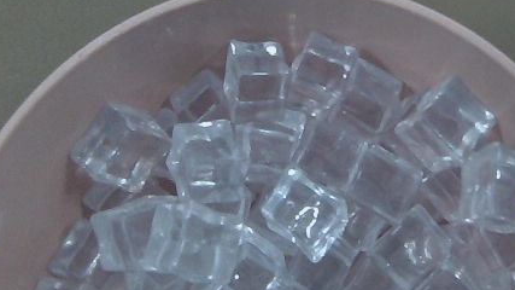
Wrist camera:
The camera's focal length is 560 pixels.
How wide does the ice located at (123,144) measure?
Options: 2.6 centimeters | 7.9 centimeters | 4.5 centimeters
2.6 centimeters
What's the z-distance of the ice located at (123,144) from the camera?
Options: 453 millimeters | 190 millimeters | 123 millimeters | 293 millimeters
190 millimeters
